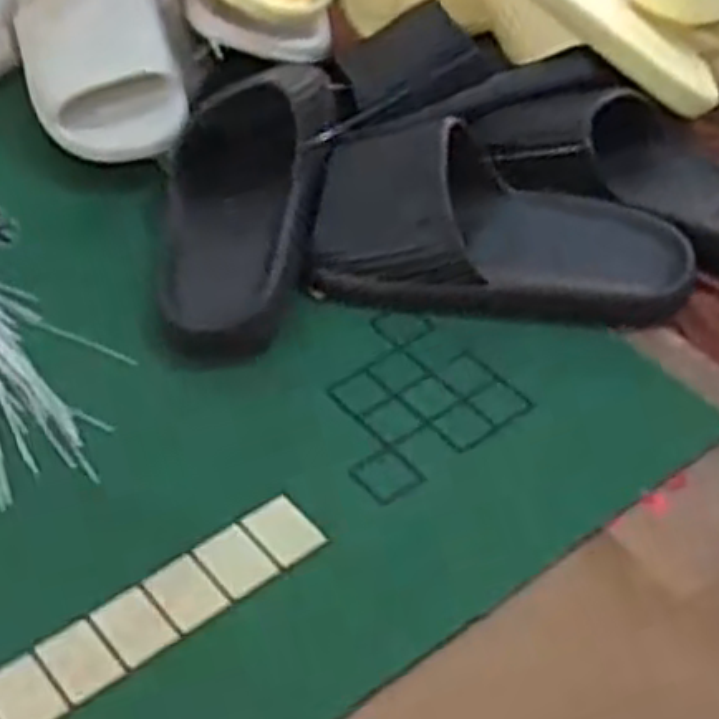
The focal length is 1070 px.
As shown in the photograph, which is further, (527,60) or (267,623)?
(527,60)

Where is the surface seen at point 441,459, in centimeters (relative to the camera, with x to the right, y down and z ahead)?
(4.6, 5.7, 59.4)

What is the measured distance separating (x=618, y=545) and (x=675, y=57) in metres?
0.461

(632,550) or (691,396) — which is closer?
(632,550)

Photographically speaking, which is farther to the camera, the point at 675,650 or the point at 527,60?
the point at 527,60

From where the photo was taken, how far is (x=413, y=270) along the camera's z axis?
0.670 metres

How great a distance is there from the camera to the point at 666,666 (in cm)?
49.7

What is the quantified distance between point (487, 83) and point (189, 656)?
1.626 feet

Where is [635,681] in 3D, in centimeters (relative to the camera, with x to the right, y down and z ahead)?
(13.0, 15.3, 49.3)

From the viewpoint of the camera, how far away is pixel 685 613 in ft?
1.692

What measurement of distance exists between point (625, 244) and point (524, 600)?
0.863 feet

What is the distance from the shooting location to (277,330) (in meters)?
0.656

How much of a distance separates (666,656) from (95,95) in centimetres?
53.3

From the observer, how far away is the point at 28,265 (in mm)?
705

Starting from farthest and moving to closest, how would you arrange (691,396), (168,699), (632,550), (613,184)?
1. (613,184)
2. (691,396)
3. (632,550)
4. (168,699)

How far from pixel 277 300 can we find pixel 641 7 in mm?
399

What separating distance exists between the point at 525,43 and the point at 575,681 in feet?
1.607

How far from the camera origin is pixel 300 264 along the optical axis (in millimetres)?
679

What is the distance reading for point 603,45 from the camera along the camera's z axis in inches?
32.43

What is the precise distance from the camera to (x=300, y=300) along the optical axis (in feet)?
2.213

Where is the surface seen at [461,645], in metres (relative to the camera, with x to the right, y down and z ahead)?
(0.050, 0.139, 0.508)

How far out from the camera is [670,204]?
753 millimetres

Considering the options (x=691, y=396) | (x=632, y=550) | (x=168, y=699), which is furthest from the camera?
(x=691, y=396)
